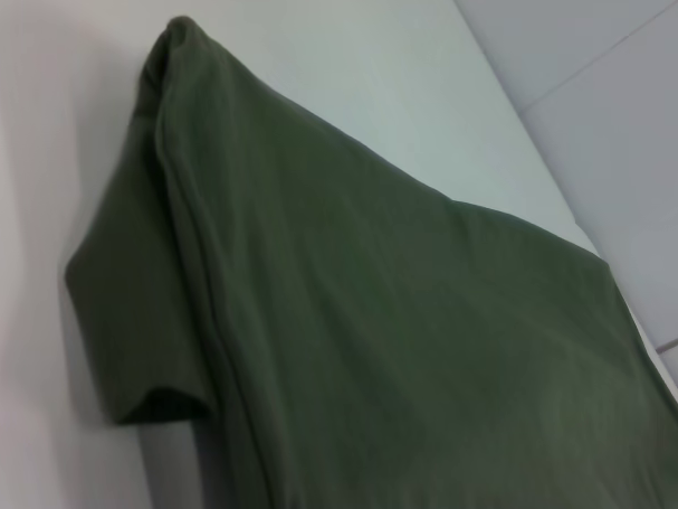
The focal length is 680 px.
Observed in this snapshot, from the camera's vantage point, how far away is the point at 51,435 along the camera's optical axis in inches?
6.55

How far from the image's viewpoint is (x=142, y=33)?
29.2cm

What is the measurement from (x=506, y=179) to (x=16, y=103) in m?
0.56

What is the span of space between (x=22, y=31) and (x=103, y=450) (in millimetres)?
145

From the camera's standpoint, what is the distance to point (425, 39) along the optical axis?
0.76 meters

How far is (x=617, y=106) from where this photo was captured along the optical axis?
928 millimetres

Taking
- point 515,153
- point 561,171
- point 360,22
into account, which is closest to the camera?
point 360,22

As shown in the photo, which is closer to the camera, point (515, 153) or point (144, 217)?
point (144, 217)

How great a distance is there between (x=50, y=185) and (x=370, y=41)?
0.42 meters

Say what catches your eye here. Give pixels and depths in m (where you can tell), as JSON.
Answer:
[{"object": "short sleeve", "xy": [142, 352], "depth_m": 0.193}, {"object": "shirt", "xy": [409, 341]}]

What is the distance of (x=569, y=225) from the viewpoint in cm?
84.6

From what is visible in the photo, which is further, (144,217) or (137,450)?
(144,217)

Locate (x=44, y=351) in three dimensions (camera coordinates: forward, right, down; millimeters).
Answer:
(177, -76, 25)

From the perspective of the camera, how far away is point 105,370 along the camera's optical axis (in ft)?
0.62

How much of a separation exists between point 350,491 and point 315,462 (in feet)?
0.06

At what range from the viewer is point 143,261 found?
209 mm

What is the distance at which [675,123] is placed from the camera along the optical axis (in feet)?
2.88

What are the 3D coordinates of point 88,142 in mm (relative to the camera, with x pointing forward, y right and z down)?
(228, -83, -37)
